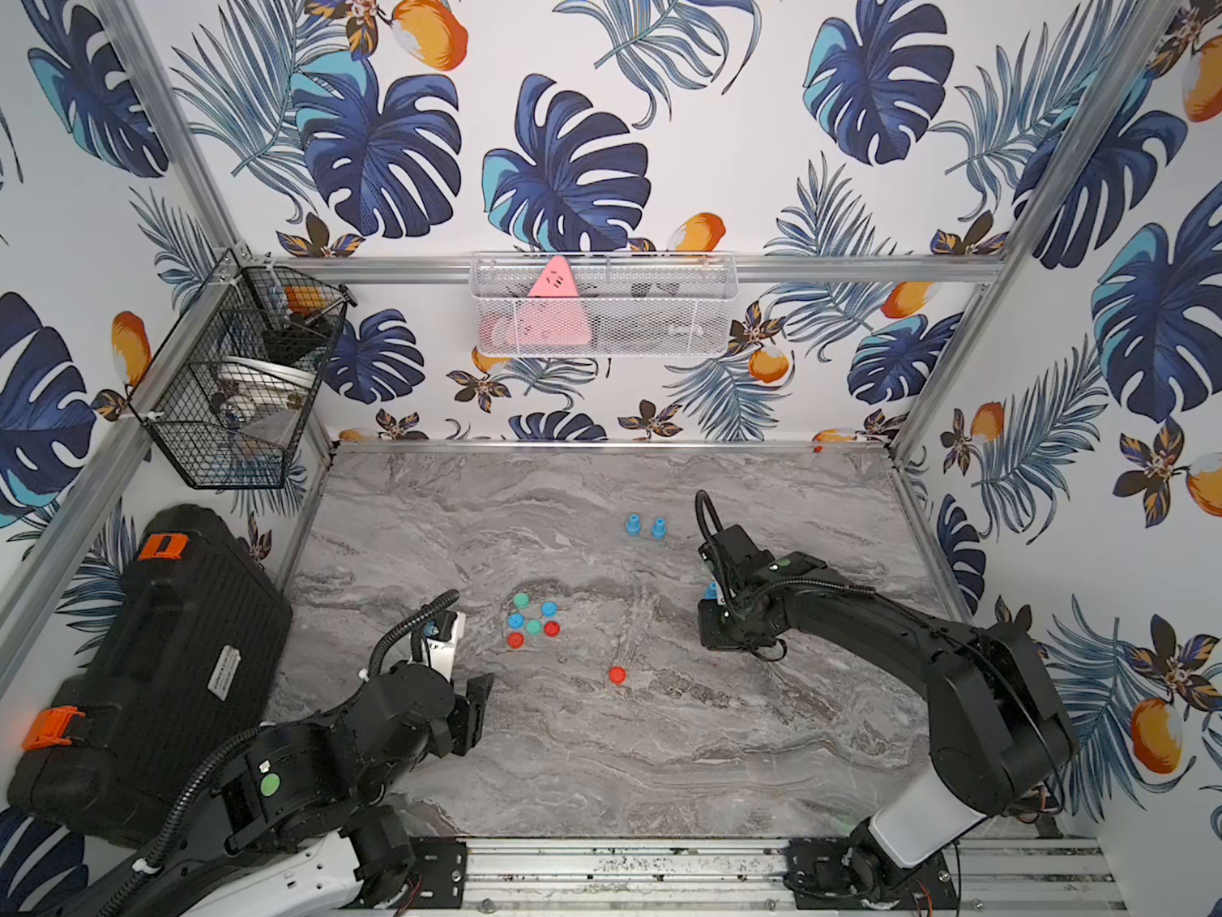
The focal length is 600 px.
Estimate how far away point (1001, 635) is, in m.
0.496
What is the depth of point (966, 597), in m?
1.070
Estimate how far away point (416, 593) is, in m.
1.030
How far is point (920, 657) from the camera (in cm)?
49.8
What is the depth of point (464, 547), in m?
1.084
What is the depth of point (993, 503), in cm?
99.5
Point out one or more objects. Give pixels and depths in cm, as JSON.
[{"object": "black wire basket", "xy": [229, 403], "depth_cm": 84.7}, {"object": "aluminium base rail", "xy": [509, 876], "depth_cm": 77.3}, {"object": "black plastic tool case", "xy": [191, 662], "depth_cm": 72.6}]
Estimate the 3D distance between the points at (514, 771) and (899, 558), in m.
0.753
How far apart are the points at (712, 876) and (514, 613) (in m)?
0.467
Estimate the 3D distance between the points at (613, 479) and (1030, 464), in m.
0.676
